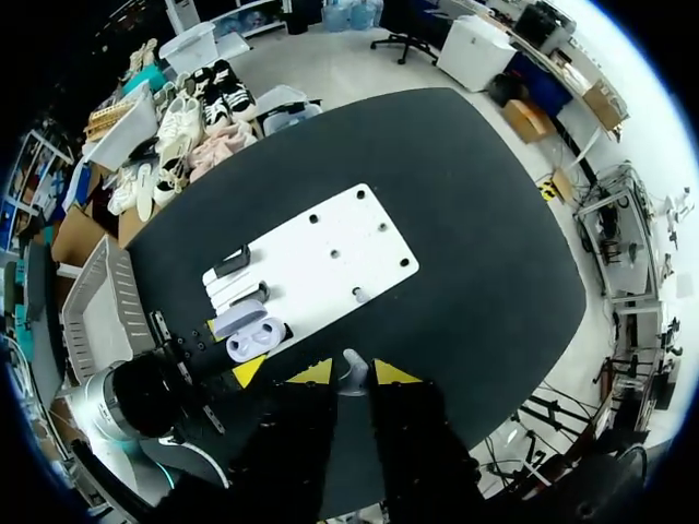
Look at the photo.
<question>So how far away from us is point (489,265) in this picture? Don't use digits.</question>
<answer>Thirty-five centimetres.</answer>
<question>Is the camera closer to point (239,381) than to point (529,215)? Write 1 for yes and 0 for no.</question>
<answer>1</answer>
<question>At what distance from the camera does point (543,280) appear? Don't use digits.</question>
<answer>Thirty-five centimetres.</answer>
